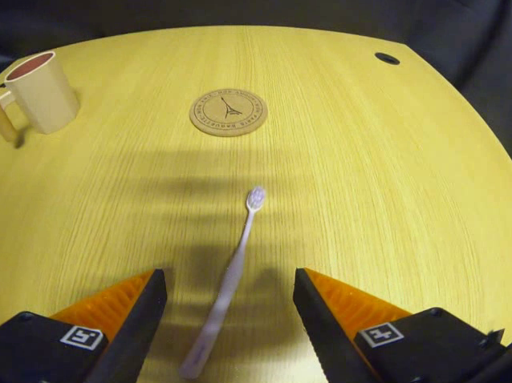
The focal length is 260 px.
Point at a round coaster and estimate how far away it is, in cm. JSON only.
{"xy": [229, 110], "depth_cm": 31.6}
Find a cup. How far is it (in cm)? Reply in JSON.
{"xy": [37, 87], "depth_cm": 24.1}
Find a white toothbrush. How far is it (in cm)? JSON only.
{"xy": [197, 356], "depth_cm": 13.7}
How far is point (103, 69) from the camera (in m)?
0.415
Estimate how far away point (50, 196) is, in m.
0.239
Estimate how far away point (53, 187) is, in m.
0.247
